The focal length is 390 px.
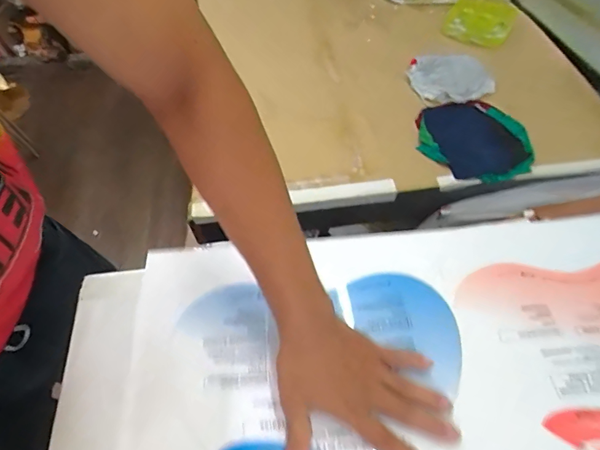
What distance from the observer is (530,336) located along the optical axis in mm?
416

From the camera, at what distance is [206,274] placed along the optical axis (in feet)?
1.492

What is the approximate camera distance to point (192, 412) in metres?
0.380

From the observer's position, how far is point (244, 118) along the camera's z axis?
0.969 ft

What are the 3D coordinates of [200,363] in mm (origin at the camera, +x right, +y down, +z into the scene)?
(-104, 145, 405)

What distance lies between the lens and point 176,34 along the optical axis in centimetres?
25.6

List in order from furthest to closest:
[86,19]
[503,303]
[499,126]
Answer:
[499,126] → [503,303] → [86,19]

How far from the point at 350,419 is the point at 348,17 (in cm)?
80.7

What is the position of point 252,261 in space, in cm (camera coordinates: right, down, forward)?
(-4.1, 3.2, 33.7)

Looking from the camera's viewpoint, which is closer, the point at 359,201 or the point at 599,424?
the point at 599,424

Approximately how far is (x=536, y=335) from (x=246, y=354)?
0.311m

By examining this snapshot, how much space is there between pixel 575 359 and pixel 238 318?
0.356 meters

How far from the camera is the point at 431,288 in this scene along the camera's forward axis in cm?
44.4

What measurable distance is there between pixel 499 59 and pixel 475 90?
127 mm

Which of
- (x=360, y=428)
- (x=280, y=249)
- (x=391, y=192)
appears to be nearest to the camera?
(x=280, y=249)

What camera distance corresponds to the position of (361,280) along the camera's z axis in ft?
1.476

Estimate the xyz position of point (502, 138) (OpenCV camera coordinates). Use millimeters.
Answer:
(335, -143, 642)

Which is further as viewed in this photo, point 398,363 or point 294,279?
point 398,363

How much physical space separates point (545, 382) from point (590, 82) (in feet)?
1.862

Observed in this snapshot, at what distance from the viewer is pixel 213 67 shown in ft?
0.905

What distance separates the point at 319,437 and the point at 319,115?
0.537 metres

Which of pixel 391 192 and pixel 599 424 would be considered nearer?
pixel 599 424

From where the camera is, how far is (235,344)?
1.353ft
